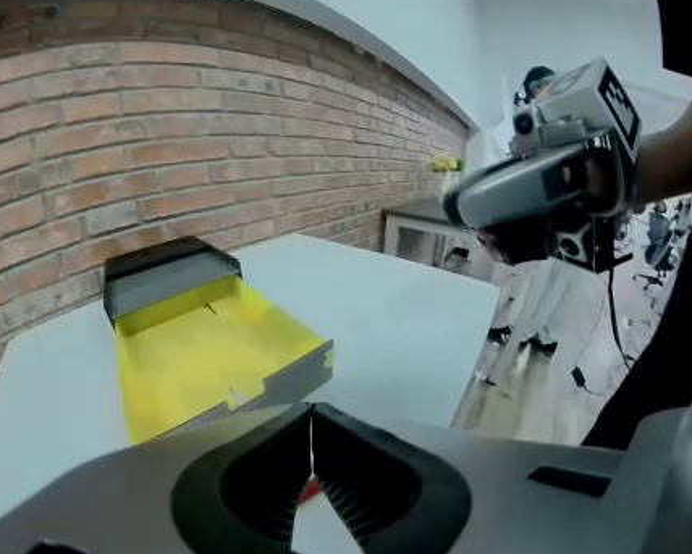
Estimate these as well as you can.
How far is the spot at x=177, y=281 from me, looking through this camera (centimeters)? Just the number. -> 31.0
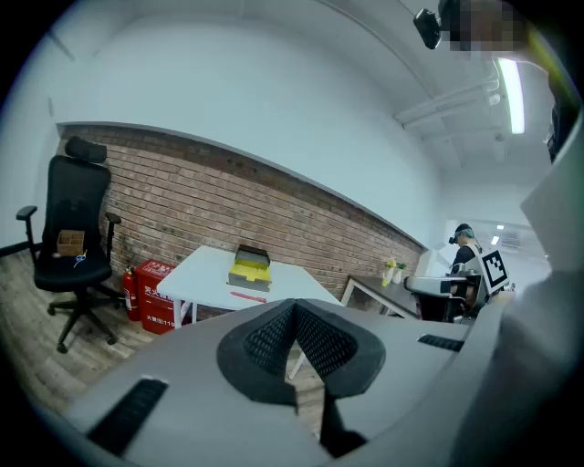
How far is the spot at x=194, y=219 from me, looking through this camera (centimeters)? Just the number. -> 81.4
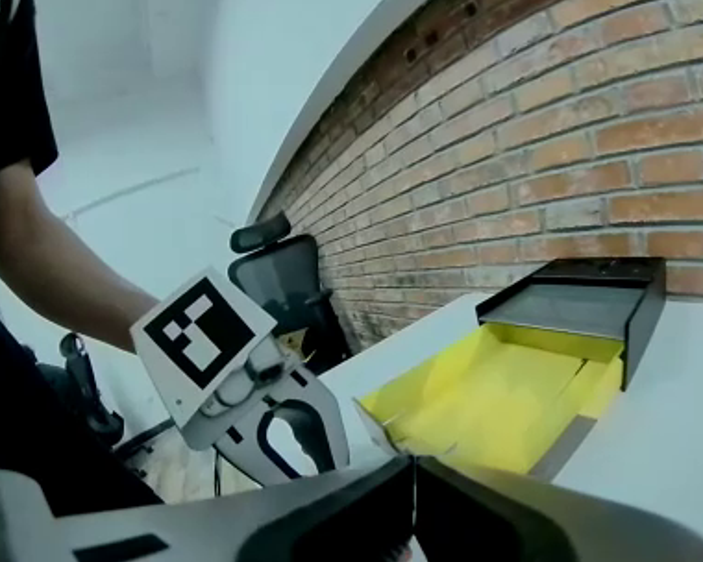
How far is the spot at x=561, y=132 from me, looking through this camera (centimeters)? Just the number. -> 36.5
